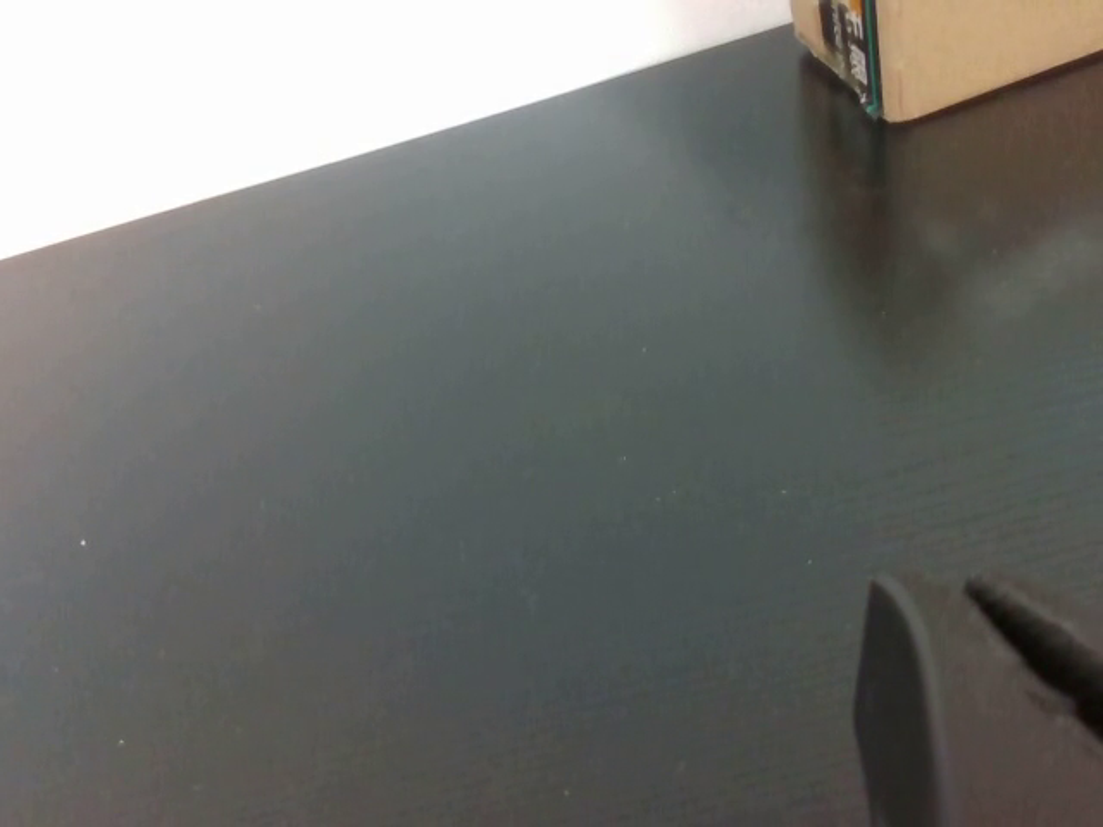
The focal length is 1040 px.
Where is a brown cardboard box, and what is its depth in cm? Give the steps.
Pixel: (965, 52)
Endpoints: (819, 61), (1074, 61)
Span in the image = 1074 - 819 = 255 px
True span ≈ 10.7 cm
Distance from the camera = focal length × true span / span in the image = 1040 × 10.7 / 255 = 43.6 cm
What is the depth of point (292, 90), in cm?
55.8
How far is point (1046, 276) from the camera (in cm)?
34.7
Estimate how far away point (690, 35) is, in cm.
55.1
